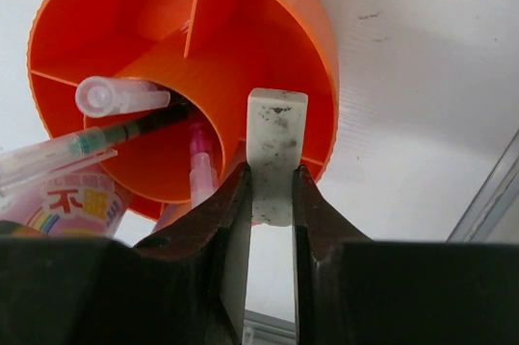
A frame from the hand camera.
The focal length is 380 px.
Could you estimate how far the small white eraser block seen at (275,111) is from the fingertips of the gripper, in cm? ~2.9 centimetres
